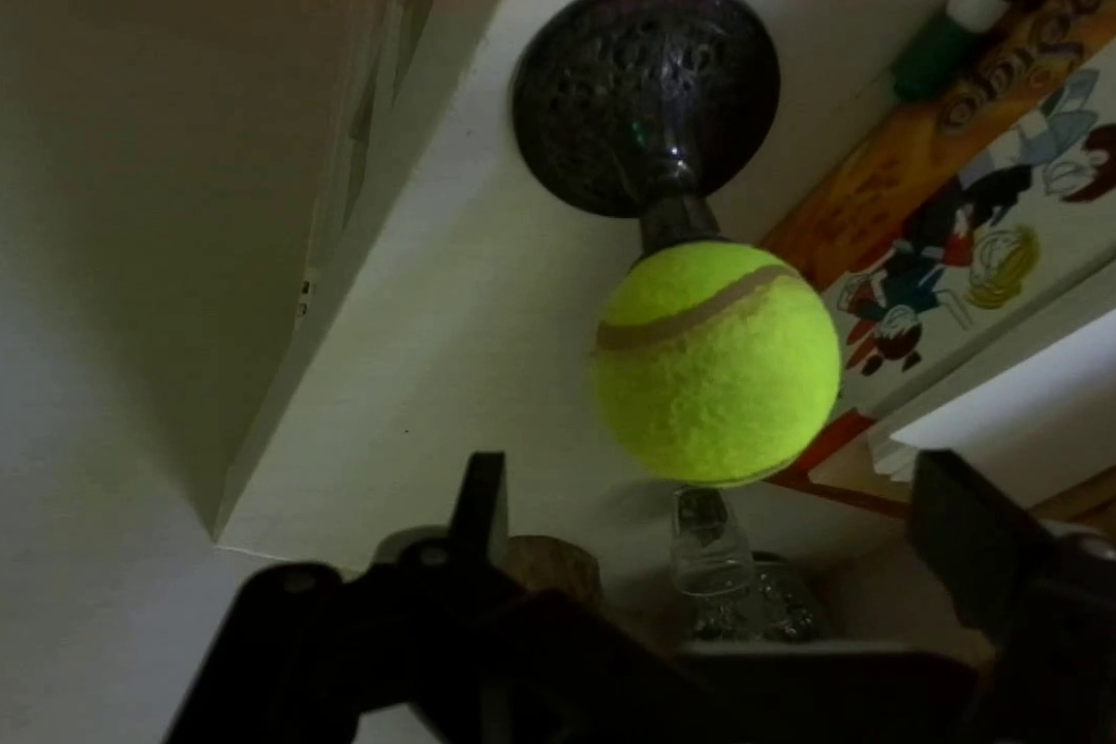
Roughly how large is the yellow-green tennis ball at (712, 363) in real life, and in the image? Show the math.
Real span ≈ 5.9 cm
Opposite edges: (594, 363), (839, 363)
Span in pixels = 839 - 594 = 245 px
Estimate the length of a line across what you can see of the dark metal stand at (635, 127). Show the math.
Real span ≈ 9.2 cm
Opposite edges: (515, 127), (769, 127)
Span in pixels = 769 - 515 = 254 px
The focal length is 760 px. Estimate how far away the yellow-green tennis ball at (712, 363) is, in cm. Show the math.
Depth = focal length * real span / span in pixels = 760 * 5.9 / 245 = 18.3 cm
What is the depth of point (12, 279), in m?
0.53
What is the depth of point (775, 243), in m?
0.32
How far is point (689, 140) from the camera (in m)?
0.24
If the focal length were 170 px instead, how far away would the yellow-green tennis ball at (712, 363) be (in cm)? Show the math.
Depth = focal length * real span / span in pixels = 170 * 5.9 / 245 = 4.1 cm
